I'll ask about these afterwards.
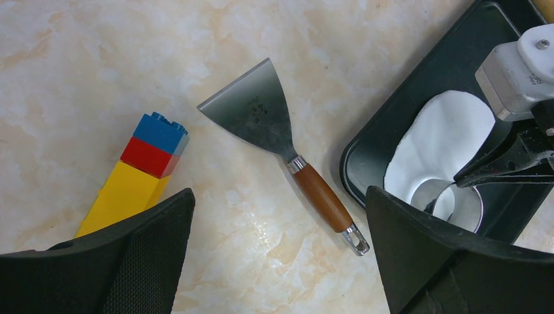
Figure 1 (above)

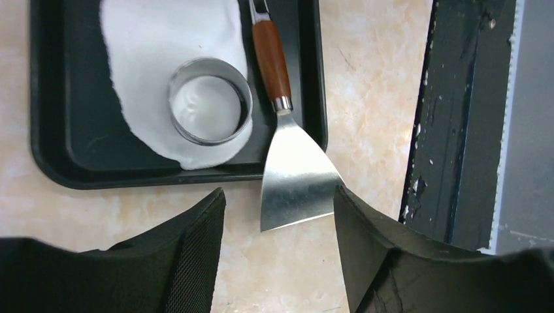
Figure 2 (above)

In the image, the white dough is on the left.
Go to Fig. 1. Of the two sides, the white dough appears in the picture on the right.
